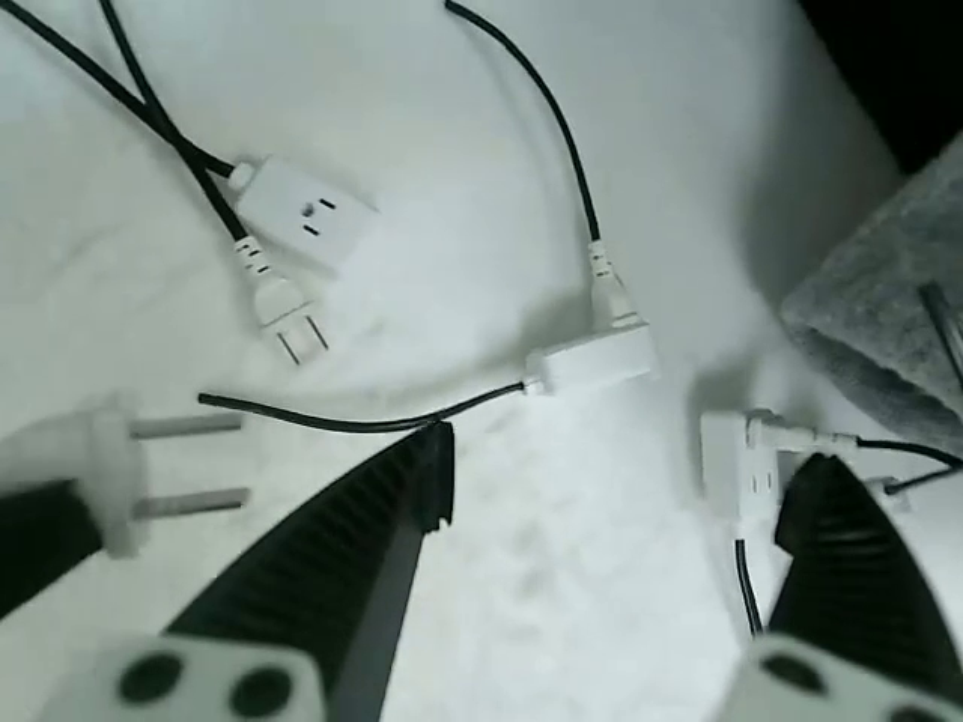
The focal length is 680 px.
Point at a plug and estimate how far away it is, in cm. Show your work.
Location: (298, 211)
Edges: (229, 179), (358, 239)
Apparent size = √((358 − 229)² + (239 − 179)²) = 142 px
True size ≈ 5.2 cm
Depth = focal length × true size ÷ apparent size = 680 × 5.2 ÷ 142 = 24.9 cm
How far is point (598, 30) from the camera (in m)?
0.31
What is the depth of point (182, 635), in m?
0.08
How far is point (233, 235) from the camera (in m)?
0.26
